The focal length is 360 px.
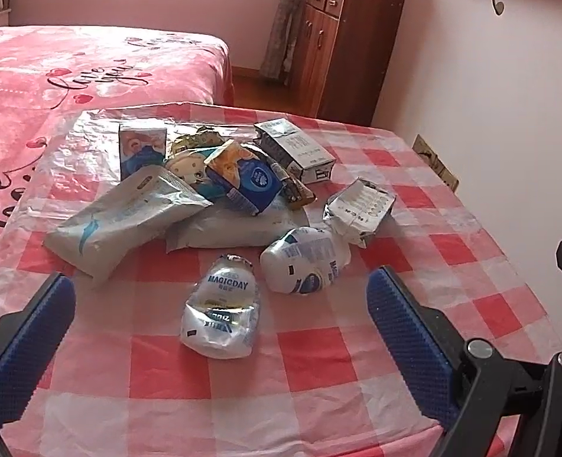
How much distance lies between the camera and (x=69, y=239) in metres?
0.285

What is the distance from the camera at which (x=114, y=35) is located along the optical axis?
1367mm

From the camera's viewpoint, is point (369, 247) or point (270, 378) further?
point (369, 247)

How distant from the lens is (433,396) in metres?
0.076

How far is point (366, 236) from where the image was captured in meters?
0.358

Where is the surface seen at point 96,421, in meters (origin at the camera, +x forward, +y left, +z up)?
(0.195, 0.114, -0.135)

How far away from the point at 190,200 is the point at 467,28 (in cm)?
124.4

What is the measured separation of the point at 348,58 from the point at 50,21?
2.348 m

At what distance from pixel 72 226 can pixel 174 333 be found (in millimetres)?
142

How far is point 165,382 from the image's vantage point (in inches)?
9.21

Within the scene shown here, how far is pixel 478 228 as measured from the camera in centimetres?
48.3

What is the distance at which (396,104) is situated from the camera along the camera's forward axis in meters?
1.580

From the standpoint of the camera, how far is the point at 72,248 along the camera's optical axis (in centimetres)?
28.2

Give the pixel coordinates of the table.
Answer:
(396, 384)

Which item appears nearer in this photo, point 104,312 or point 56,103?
point 104,312

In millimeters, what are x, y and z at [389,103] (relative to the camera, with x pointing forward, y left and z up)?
(1660, -550, 589)

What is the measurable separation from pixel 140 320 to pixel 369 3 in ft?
5.589
